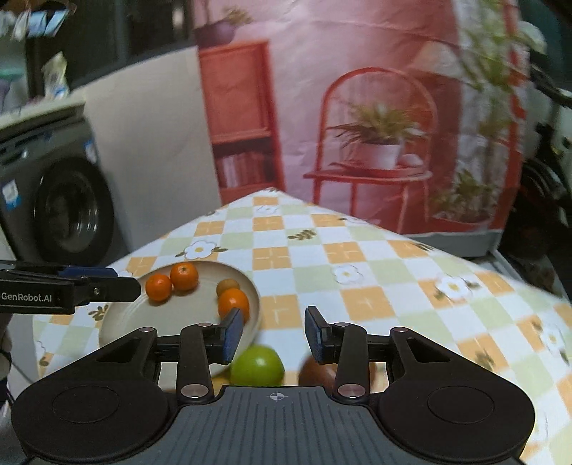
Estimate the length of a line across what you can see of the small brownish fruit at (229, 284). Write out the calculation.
True size ≈ 2.8 cm
Opposite edges: (216, 291), (237, 281)
Size in the image = sqrt((237 - 216)^2 + (291 - 281)^2) = 23 px
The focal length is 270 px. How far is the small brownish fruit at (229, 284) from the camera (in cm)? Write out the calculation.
Distance = focal length * true size / size in the image = 270 * 2.8 / 23 = 32.9 cm
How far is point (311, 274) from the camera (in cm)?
36.0
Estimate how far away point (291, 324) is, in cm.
28.9
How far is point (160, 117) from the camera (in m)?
0.972
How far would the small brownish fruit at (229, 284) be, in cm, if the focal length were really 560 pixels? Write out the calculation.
Distance = focal length * true size / size in the image = 560 * 2.8 / 23 = 68.2 cm
